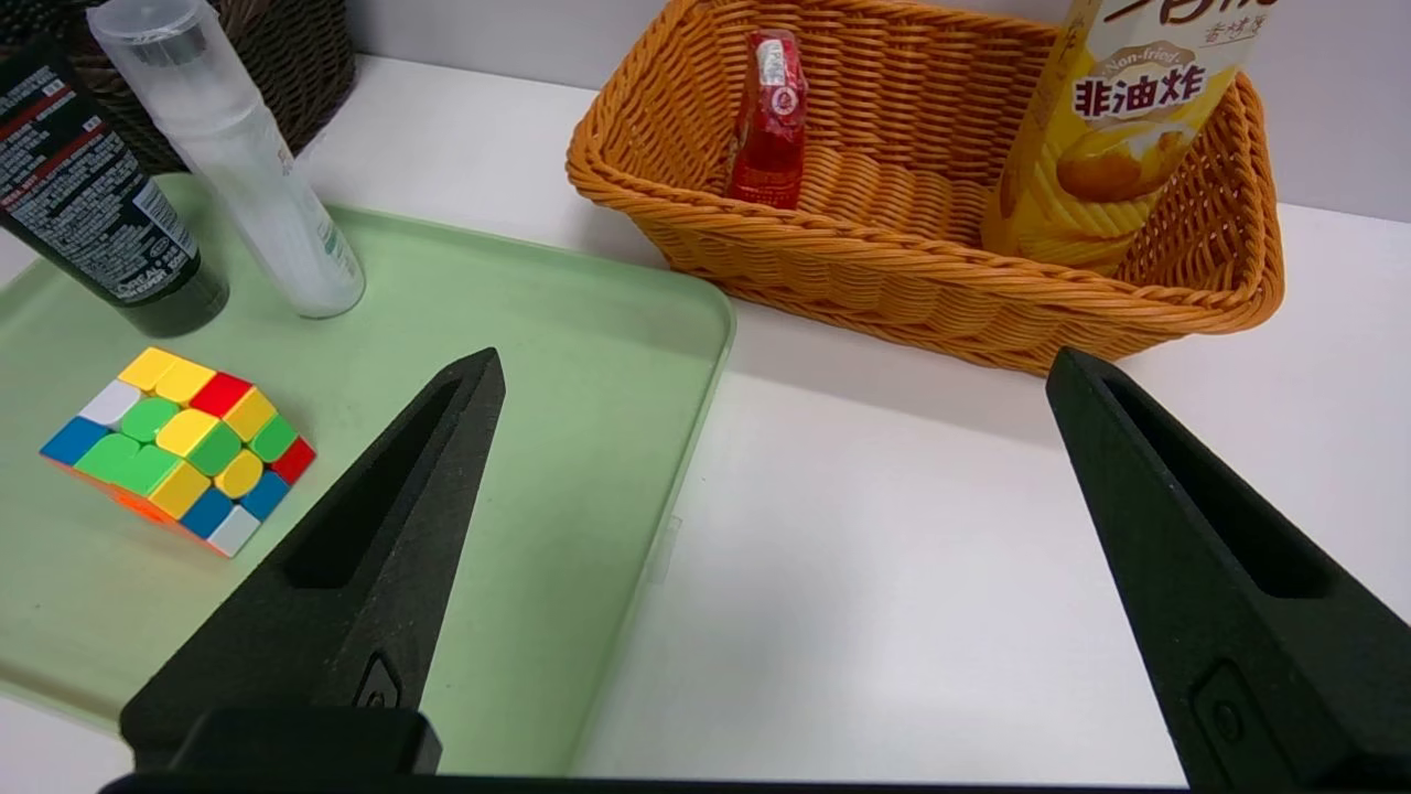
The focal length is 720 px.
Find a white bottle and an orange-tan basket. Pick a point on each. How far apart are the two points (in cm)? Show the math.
White bottle: pixel (163, 40), depth ≈ 25.4 cm
Orange-tan basket: pixel (869, 263), depth ≈ 28.2 cm
Offset in the image plane ≈ 26.8 cm
Depth offset = 28.2 − 25.4 = 2.8 cm
Distance = √(offset in the image plane² + depth offset²) = √(26.8² + 2.8²) = 26.9 cm
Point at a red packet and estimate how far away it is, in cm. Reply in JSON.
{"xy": [766, 161], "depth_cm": 33.9}
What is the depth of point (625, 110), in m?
0.35
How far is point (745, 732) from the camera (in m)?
0.26
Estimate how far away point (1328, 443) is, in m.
0.34
